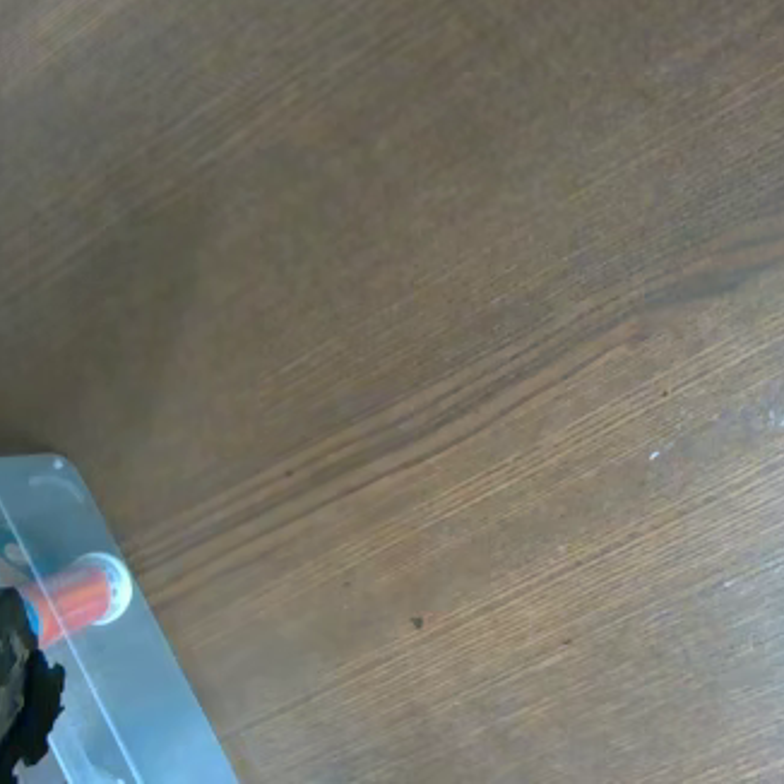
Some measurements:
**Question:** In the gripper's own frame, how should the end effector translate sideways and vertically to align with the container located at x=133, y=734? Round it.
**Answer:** Go 12 centimeters left and 21 centimeters down.

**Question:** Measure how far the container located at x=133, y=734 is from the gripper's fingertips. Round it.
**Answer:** 29 centimeters, roughly.

